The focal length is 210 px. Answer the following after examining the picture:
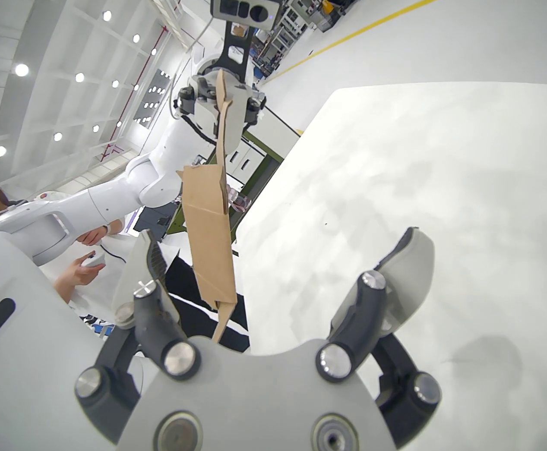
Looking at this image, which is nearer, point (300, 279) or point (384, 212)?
point (384, 212)

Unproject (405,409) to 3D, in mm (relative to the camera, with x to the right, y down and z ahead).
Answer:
(39, 54, 57)

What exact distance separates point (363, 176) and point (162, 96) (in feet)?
23.71

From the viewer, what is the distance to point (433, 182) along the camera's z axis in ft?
0.86

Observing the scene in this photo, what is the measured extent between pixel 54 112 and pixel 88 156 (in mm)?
1758

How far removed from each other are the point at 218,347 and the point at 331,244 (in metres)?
0.33

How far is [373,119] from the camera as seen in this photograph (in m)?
0.41

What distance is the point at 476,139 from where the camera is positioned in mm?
235

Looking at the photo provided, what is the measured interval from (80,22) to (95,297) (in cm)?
533.9

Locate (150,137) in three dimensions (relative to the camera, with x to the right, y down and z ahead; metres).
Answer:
(-3.602, -2.583, 5.676)

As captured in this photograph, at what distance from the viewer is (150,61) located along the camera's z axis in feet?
17.16

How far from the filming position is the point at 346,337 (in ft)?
0.21

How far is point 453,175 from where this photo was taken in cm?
24.5

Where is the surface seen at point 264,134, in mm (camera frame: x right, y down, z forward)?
(-73, -708, 1535)

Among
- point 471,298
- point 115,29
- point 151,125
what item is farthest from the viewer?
point 151,125

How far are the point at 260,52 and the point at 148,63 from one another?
144.61 inches

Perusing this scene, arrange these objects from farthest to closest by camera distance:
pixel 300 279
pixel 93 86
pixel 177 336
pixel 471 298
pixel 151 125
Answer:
pixel 151 125 → pixel 93 86 → pixel 300 279 → pixel 471 298 → pixel 177 336

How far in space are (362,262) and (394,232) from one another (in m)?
0.06

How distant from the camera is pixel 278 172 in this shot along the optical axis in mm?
702

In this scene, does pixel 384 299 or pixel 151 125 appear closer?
pixel 384 299

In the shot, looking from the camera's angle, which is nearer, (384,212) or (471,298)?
(471,298)

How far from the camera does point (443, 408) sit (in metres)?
0.17

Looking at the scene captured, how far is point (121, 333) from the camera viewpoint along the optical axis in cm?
7.2
